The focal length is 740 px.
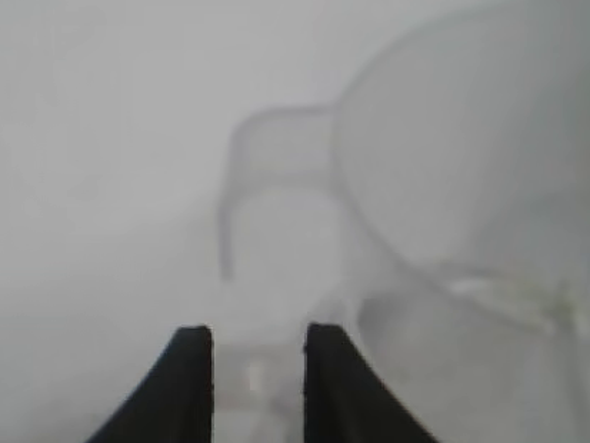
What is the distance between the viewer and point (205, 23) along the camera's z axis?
27.1 cm

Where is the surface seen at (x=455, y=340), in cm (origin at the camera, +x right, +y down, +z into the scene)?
(3.8, 2.8, 17.7)

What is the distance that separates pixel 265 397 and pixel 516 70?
14.3cm

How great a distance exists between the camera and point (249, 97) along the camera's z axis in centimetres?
24.0

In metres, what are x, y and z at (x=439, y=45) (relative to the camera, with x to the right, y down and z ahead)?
(0.050, -0.061, 0.258)

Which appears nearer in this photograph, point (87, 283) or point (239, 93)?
point (87, 283)

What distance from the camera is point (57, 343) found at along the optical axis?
17.8 centimetres

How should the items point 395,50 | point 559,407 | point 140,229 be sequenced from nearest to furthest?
point 559,407 < point 140,229 < point 395,50

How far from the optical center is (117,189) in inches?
8.39

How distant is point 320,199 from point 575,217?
68mm

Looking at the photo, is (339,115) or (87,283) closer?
(87,283)

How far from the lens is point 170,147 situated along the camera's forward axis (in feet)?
0.74

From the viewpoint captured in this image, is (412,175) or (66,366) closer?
(66,366)

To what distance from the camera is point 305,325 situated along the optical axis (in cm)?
18.0

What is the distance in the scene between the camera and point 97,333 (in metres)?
0.18

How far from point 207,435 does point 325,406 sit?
0.02m

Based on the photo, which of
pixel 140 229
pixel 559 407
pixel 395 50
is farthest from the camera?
pixel 395 50

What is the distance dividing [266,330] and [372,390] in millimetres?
84

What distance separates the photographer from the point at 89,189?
0.21 metres

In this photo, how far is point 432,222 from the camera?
7.96 inches

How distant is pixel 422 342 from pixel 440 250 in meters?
0.03

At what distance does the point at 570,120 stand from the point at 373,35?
0.07 meters

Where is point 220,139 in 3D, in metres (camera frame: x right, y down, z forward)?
(-0.023, -0.025, 0.227)
